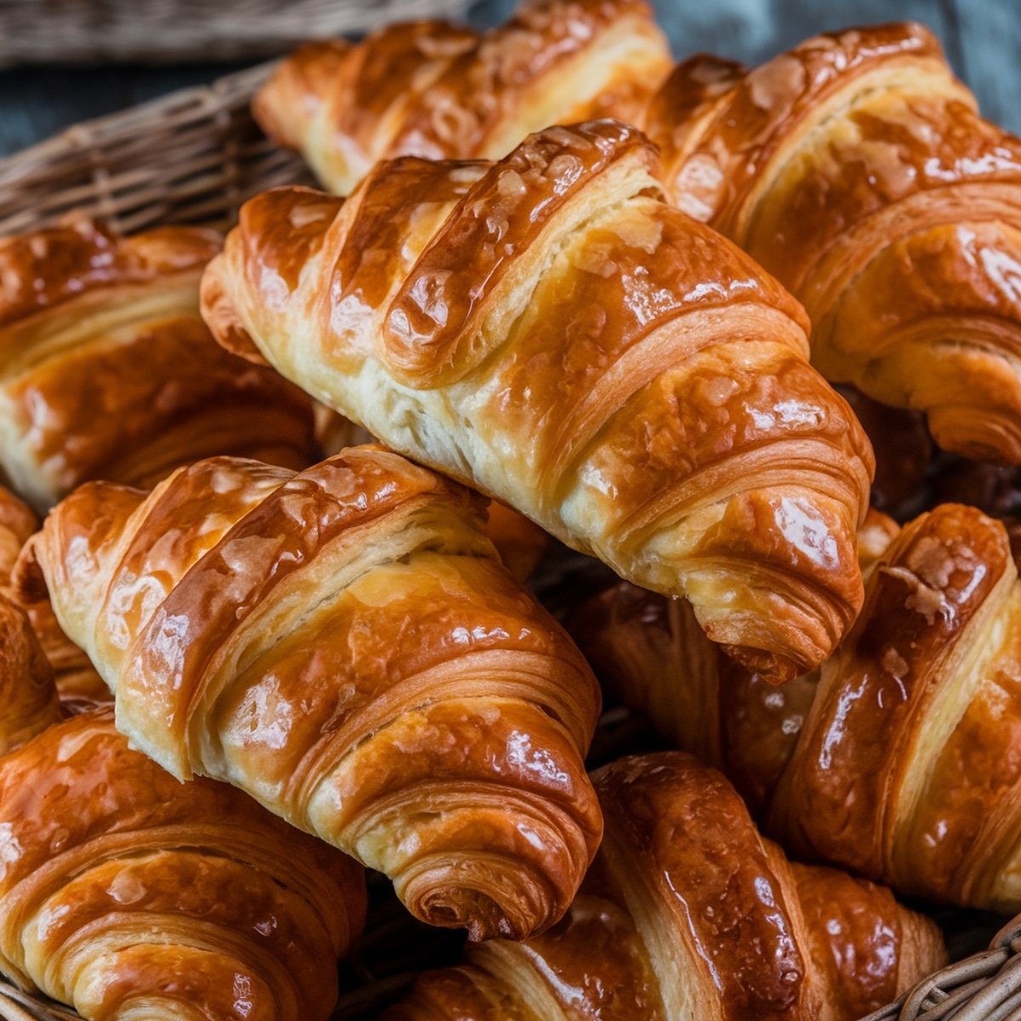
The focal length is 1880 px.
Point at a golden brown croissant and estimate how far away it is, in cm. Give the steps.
Position in the image: (575, 371)
Edge pixels: (269, 192), (851, 539)
Size in the image = sqrt((851 - 269)^2 + (539 - 192)^2) = 678 px
Actual size ≈ 12.5 cm
Distance from the camera = focal length * actual size / size in the image = 1880 * 12.5 / 678 = 34.7 cm
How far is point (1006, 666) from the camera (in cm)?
37.5
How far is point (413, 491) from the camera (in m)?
0.35
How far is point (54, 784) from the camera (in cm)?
35.8
